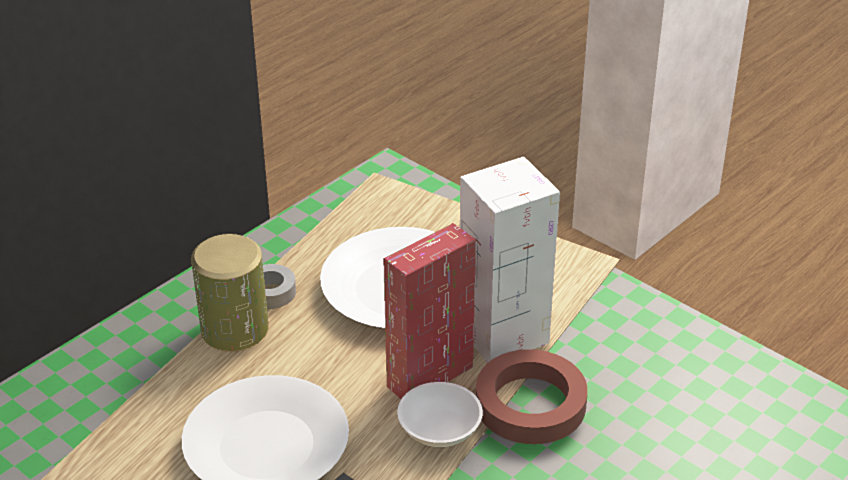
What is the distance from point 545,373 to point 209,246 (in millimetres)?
379

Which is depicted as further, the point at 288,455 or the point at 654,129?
the point at 654,129

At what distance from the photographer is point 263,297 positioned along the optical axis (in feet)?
4.944

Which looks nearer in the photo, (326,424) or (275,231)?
(326,424)

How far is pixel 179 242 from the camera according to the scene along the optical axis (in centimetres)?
201.0

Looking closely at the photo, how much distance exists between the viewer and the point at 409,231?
165.5 centimetres

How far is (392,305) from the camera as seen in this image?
1394 mm

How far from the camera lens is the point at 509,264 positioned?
4.685ft

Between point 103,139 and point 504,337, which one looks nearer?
point 504,337

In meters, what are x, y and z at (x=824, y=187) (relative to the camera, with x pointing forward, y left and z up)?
(3.074, -0.875, 0.115)

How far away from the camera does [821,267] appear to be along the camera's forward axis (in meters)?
2.858

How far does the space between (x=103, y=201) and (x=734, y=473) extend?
91.7 cm

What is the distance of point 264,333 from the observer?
60.27 inches

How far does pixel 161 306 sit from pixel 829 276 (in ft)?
5.490

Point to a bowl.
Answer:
(439,413)

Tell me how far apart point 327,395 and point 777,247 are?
66.65 inches

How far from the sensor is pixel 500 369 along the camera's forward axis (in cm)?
146.4

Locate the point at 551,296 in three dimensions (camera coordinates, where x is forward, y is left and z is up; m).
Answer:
(1.488, -0.135, -0.060)
